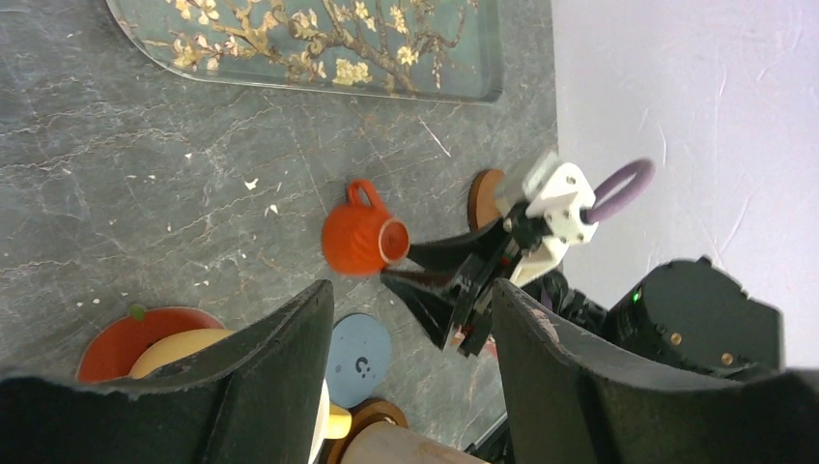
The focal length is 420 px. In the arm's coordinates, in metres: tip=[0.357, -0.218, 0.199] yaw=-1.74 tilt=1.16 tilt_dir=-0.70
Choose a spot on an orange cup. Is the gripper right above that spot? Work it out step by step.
Orange cup: at (365, 236)
Spot straight below the gripper: (193, 269)
Offset right in the image ~ 0.112 m
Offset up in the image ~ 0.022 m
Image right, in the arm's axes = (cos(yaw), sin(yaw)) = (cos(-1.74), sin(-1.74)) = (-0.168, -0.986)
Image up, in the arm's axes = (-sin(yaw), cos(yaw)) = (0.986, -0.168)
Move = offset right * image right + offset up * image up = 0.112 * (-0.168, -0.986) + 0.022 * (0.986, -0.168) = (0.003, -0.114) m
New position = tip + move = (0.357, -0.218) + (0.003, -0.114) = (0.360, -0.332) m
Distance to move = sqrt(0.003**2 + (-0.114)**2) = 0.114 m
Lined up (within 0.02 m)? 0.114 >= 0.02, so no
